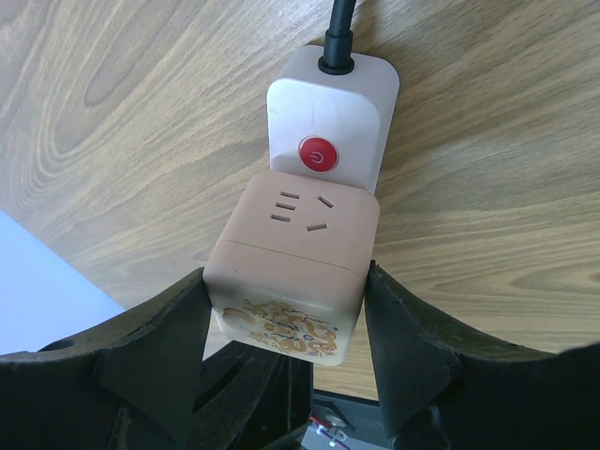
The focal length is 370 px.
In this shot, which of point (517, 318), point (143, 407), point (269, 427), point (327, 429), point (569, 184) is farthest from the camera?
point (327, 429)

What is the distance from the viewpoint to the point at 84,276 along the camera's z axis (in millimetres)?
582

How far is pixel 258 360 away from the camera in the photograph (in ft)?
0.615

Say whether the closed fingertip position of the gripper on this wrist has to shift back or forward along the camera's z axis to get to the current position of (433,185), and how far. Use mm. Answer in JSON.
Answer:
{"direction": "forward", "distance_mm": 25}

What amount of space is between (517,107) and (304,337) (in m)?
0.115

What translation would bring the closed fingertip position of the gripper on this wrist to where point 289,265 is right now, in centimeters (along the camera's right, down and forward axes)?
(0.1, -0.6, -1.9)

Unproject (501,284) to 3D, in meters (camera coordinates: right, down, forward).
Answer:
(0.109, 0.031, 0.200)

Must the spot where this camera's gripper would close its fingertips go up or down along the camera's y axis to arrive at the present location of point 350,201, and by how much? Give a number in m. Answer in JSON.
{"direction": "up", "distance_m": 0.030}

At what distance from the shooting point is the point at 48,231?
0.497 metres

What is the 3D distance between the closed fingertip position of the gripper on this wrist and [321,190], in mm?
37

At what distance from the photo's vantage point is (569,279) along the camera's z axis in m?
0.178

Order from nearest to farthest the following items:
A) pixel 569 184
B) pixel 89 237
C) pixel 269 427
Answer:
pixel 569 184, pixel 269 427, pixel 89 237

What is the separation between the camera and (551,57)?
0.119m

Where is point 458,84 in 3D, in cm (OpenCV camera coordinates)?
(5.9, -5.4, 13.7)

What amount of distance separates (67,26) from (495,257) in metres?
0.266

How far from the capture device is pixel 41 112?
0.284 meters

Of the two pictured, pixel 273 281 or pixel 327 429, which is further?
pixel 327 429

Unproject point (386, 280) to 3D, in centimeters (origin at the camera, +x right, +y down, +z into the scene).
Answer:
(2.8, 1.8, 12.3)

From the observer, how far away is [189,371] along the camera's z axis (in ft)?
0.376

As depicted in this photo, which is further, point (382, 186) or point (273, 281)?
point (382, 186)

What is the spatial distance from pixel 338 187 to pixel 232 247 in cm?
5.1

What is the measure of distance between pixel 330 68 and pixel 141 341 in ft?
0.367

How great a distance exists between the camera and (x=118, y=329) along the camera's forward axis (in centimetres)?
8.6

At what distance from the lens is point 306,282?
0.413 ft

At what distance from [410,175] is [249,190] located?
7.7cm

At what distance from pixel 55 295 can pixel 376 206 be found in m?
0.639

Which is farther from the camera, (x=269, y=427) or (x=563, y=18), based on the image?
(x=269, y=427)
